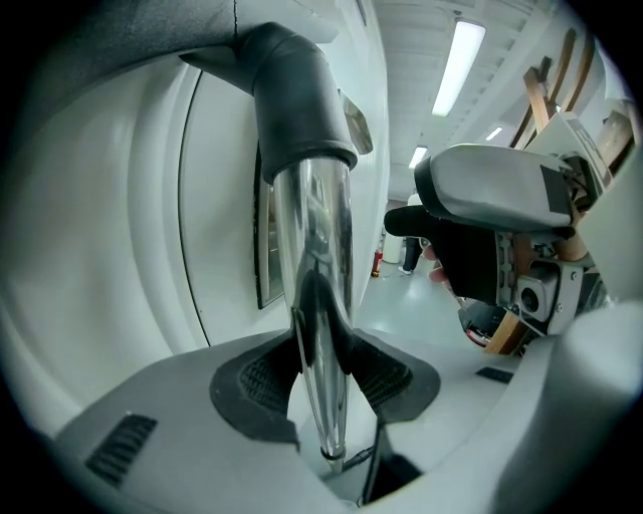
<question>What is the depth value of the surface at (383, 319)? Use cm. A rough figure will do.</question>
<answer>It's 166 cm away.</answer>
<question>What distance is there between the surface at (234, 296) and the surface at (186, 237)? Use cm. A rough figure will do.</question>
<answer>My estimate is 7 cm.</answer>
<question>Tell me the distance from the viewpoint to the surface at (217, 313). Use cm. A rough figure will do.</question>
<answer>Somewhere near 11 cm.</answer>
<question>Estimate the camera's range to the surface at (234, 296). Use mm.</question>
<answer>Approximately 121 mm.</answer>
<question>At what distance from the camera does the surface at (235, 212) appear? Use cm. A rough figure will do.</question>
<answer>Roughly 11 cm.</answer>
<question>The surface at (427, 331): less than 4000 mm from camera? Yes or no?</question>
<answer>Yes.</answer>
